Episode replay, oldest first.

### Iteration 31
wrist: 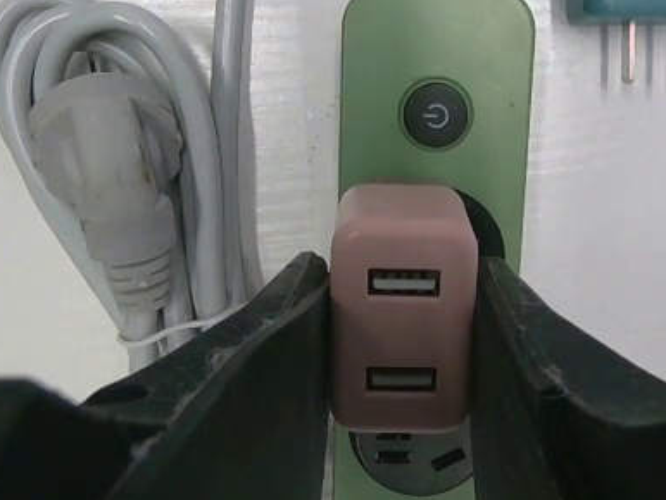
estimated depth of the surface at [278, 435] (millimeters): 94
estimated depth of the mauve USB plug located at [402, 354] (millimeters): 123
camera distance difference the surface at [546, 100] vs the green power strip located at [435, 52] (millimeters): 28

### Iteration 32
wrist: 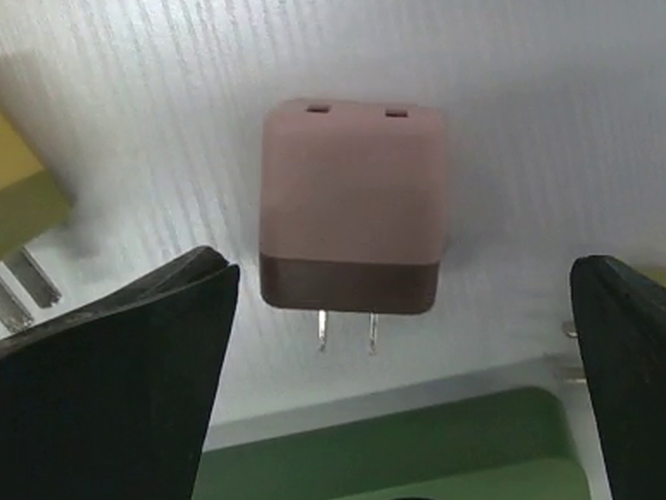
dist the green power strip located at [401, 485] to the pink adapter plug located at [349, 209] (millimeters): 73
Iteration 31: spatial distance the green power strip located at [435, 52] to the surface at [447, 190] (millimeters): 36
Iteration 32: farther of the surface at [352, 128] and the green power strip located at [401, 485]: green power strip located at [401, 485]

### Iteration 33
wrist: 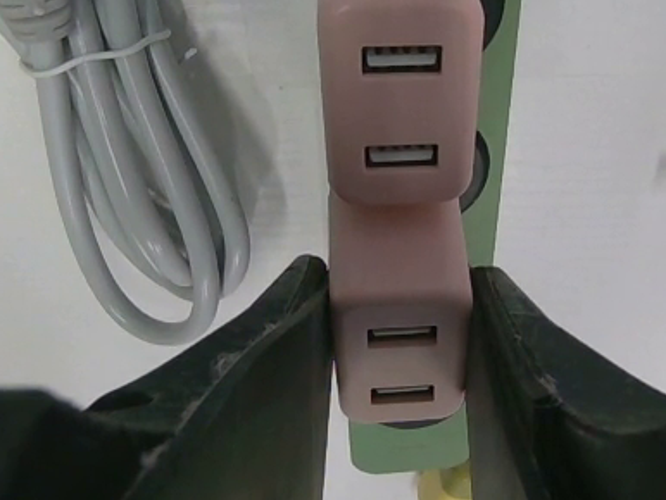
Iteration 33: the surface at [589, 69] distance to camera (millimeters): 184
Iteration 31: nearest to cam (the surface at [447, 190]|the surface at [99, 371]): surface at [447, 190]

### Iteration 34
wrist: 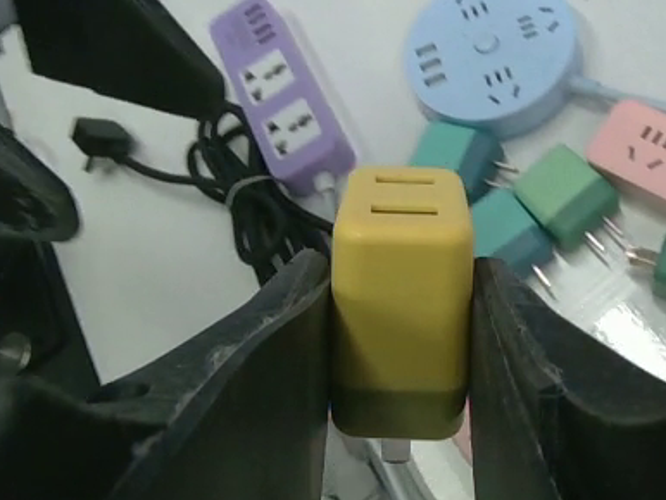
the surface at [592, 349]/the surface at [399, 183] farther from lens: surface at [399, 183]
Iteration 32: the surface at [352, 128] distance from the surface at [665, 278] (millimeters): 93

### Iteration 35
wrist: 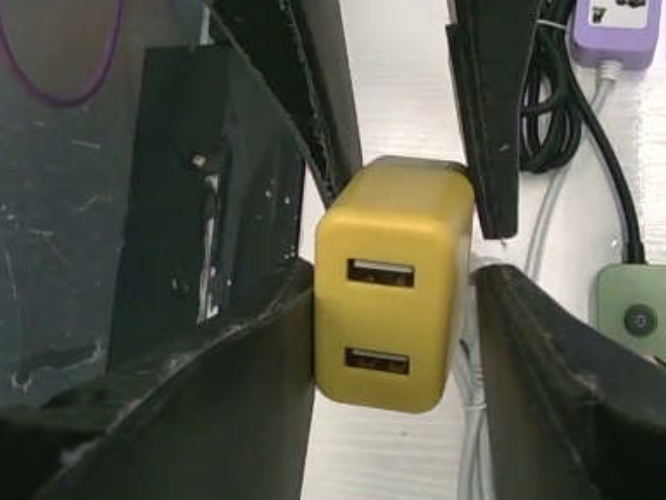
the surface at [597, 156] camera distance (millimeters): 395
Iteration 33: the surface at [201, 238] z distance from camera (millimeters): 185
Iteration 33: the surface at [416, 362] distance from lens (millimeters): 127
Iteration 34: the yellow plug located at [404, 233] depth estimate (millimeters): 119
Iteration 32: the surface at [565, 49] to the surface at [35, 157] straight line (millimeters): 132
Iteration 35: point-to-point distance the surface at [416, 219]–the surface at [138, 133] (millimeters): 425
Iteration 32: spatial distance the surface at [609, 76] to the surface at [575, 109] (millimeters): 12
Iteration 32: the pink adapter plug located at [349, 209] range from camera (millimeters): 149
